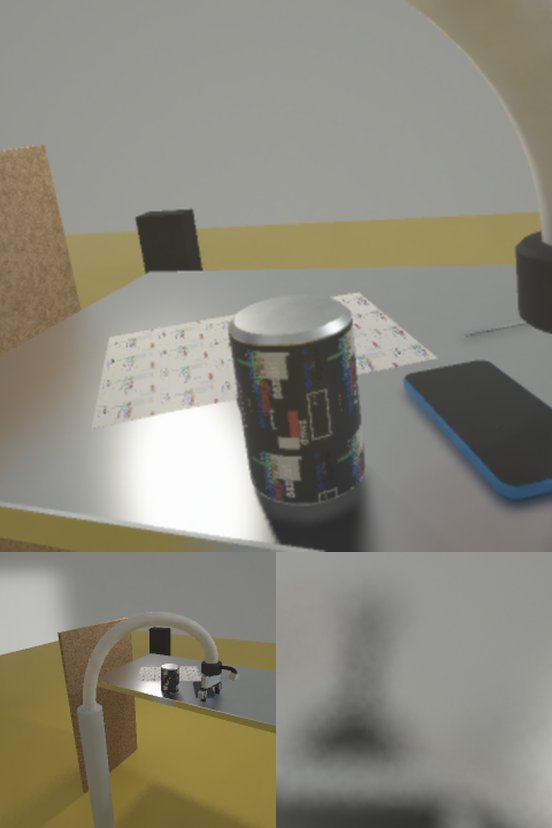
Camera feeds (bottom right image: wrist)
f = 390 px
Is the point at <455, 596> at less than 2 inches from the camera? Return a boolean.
false
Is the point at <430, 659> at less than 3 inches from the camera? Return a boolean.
false
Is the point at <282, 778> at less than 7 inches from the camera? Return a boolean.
true
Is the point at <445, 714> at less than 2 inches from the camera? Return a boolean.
false
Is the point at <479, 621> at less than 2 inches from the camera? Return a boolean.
false
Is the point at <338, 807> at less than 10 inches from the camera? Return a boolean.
true
